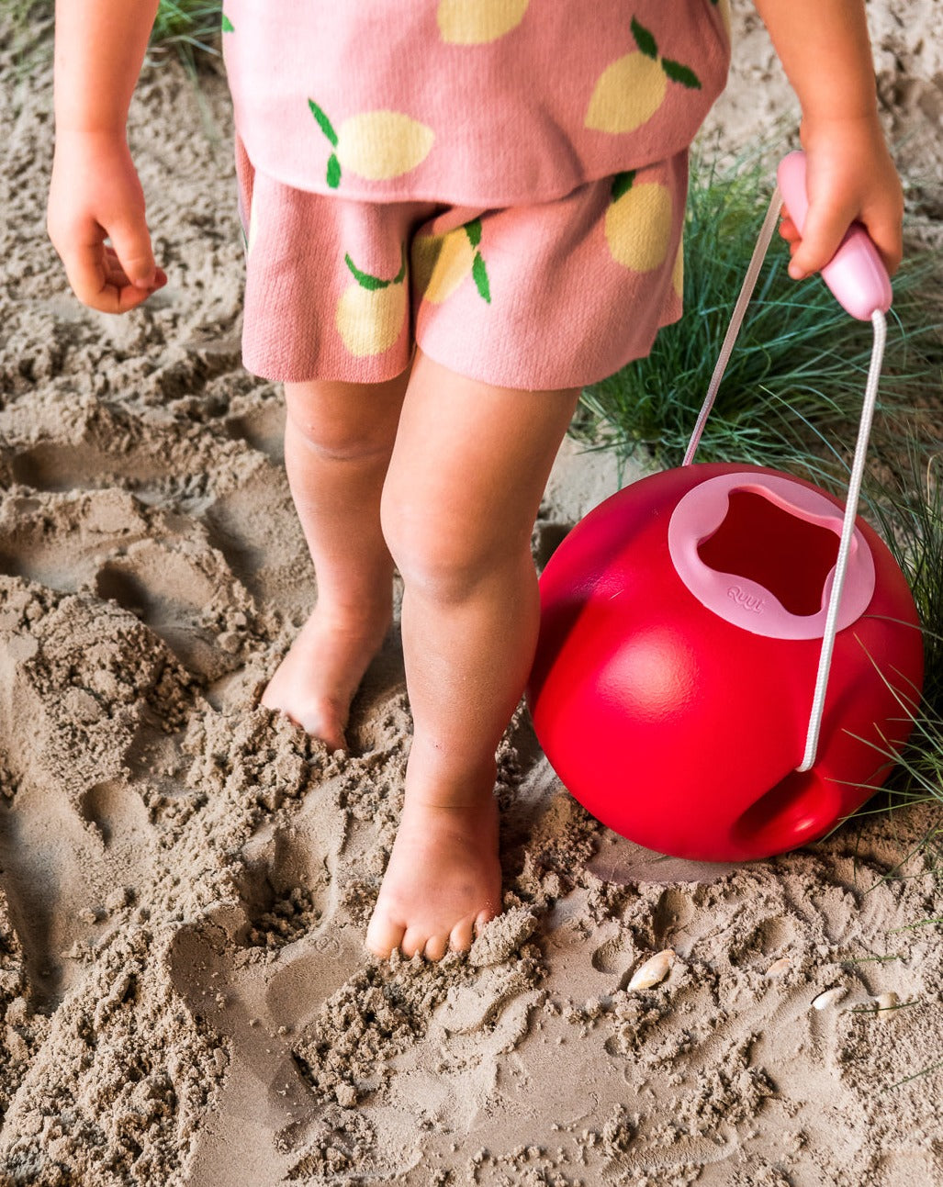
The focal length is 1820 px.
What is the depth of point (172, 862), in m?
1.169
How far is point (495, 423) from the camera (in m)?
0.967
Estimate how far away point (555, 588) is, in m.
1.141
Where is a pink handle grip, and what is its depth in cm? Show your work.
Pixel: (850, 254)
Edges: (781, 161), (883, 312)
Span in pixels = √((883 − 781)² + (312 − 161)²) = 182 px
True span ≈ 9.5 cm
Depth = focal length × true span ÷ span in pixels = 1820 × 9.5 ÷ 182 = 95.0 cm
